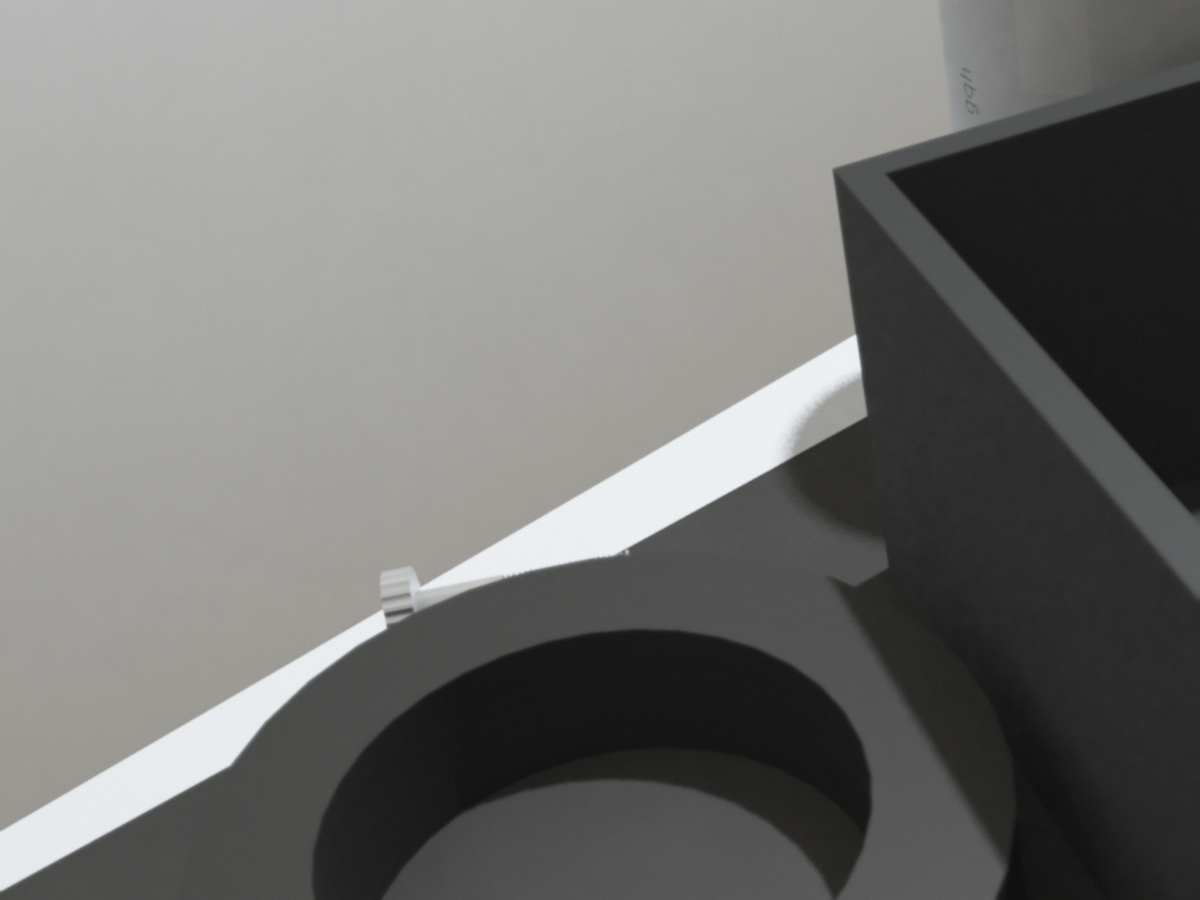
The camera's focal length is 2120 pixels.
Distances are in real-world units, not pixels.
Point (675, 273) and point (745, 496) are 488 millimetres apart.
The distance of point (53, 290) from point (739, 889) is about 462 millimetres.
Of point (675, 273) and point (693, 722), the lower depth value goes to point (693, 722).
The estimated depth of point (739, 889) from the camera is 300 millimetres.
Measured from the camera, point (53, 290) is 701 millimetres away.
